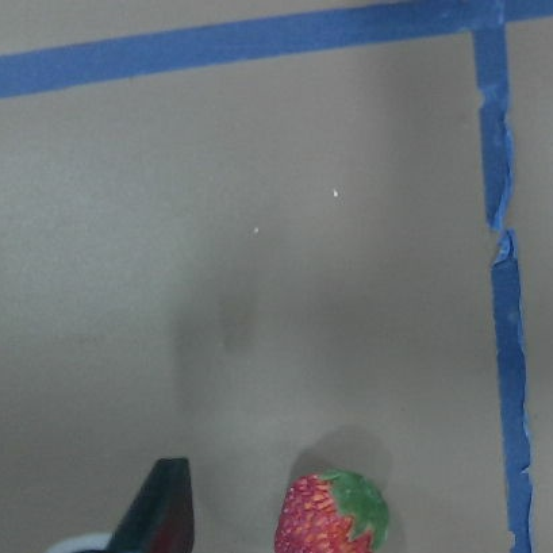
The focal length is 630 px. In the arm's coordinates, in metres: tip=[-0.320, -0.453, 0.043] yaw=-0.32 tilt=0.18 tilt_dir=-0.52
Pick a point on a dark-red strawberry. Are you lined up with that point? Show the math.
Dark-red strawberry: at (333, 521)
Going straight down, the gripper lands at: (347, 410)
Offset right in the image ≈ -0.009 m
Offset up in the image ≈ -0.024 m
Image right, in the arm's axes = (cos(yaw), sin(yaw)) = (cos(-0.32), sin(-0.32)) = (0.949, -0.315)
Image up, in the arm's axes = (-sin(yaw), cos(yaw)) = (0.315, 0.949)
Move = offset right * image right + offset up * image up = -0.009 * (0.949, -0.315) + (-0.024) * (0.315, 0.949) = (-0.016, -0.020) m
New position = tip + move = (-0.320, -0.453) + (-0.016, -0.020) = (-0.336, -0.473) m
Length of the move = sqrt((-0.016)^2 + (-0.020)^2) = 0.026 m
Lined up (within 0.02 m)? 0.026 >= 0.02, so no
